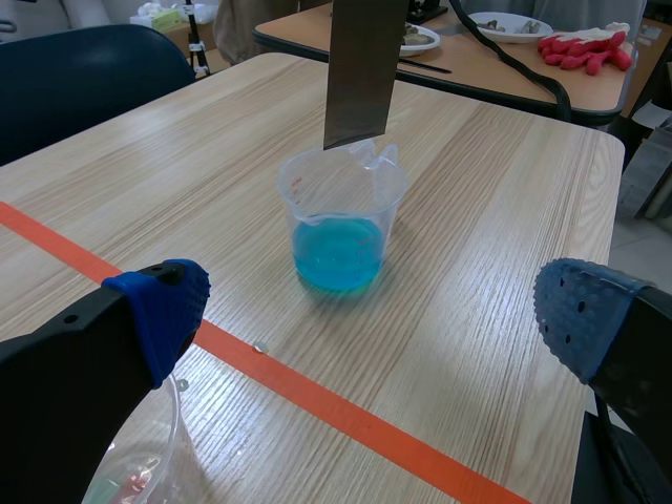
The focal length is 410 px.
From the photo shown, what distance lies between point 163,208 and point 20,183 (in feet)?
0.56

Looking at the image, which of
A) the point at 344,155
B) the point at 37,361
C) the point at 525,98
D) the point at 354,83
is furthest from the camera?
the point at 525,98

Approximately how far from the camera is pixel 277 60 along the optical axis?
28.72 inches

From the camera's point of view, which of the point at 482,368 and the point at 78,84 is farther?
the point at 78,84

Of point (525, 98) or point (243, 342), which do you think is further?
point (525, 98)

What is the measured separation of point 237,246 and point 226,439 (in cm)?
17.7

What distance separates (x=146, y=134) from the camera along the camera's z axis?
1.726 feet

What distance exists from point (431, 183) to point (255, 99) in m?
0.31

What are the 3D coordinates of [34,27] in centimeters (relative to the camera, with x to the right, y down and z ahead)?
(-149.9, -114.3, 200.6)

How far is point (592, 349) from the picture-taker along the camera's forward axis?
82 mm

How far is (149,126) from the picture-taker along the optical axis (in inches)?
21.37

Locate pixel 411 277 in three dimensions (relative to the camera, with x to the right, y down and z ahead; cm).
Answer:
(6.1, 1.5, 35.4)

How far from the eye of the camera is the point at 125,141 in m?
0.51

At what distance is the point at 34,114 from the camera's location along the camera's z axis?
545mm

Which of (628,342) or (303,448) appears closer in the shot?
(628,342)

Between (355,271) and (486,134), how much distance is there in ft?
1.11

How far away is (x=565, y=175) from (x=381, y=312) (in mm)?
311

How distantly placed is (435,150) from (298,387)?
0.35m

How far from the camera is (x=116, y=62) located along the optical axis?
0.60 metres

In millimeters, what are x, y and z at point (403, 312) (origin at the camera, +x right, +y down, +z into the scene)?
(51, 41, 327)

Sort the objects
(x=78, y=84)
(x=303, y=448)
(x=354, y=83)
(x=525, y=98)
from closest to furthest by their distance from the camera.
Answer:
(x=303, y=448) < (x=354, y=83) < (x=78, y=84) < (x=525, y=98)

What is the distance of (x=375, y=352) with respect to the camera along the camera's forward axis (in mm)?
299

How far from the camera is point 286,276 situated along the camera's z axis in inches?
13.84
